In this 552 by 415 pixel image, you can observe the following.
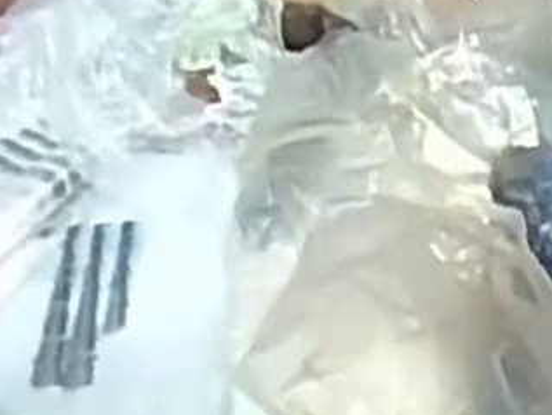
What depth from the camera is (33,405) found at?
0.601m

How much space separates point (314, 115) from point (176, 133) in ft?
0.315

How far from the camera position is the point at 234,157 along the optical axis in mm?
760

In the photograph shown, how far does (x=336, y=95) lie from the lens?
717 mm

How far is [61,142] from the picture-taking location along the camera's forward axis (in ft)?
2.522

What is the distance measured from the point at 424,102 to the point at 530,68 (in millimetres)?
97

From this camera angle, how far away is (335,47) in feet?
2.641

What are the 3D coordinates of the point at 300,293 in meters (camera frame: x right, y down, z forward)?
(0.009, 0.031, 0.486)

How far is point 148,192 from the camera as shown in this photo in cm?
73.2

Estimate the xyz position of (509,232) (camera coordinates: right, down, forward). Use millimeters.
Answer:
(78, 9, 450)

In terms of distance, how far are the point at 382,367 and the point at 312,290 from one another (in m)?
0.045

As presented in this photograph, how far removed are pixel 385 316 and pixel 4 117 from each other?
1.222ft

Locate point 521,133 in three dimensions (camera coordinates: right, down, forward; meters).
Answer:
(0.118, -0.036, 0.647)

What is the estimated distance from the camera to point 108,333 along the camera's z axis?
649mm

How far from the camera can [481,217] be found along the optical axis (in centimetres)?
45.8

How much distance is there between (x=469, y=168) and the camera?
645 mm
